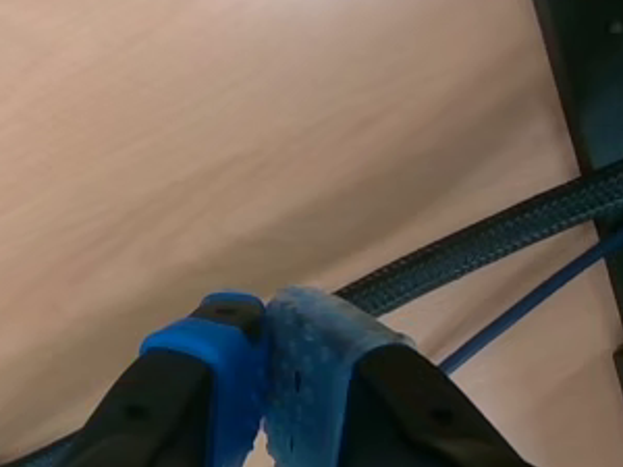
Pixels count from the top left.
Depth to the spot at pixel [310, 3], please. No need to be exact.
28 cm
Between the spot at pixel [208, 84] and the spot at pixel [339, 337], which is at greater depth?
The spot at pixel [208, 84]
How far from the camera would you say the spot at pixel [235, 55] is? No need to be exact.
27 cm
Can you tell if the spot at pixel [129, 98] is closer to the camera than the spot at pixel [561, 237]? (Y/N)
Y
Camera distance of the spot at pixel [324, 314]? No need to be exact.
12 cm
